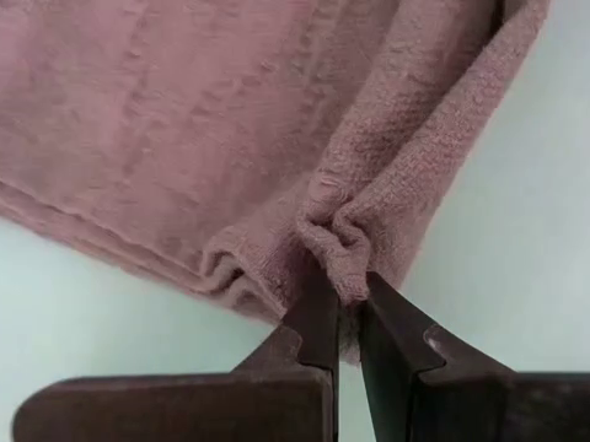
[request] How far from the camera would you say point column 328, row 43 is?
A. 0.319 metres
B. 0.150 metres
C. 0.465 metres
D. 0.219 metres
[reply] B
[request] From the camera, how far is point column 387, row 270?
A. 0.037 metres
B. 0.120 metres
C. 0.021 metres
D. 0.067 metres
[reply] B
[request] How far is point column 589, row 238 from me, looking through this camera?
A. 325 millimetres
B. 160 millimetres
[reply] B
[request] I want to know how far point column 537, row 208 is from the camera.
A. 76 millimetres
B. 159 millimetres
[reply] B
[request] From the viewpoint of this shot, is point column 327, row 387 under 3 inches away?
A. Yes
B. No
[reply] A
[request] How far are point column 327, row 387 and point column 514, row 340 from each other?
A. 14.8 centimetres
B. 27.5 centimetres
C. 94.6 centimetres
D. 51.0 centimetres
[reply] A
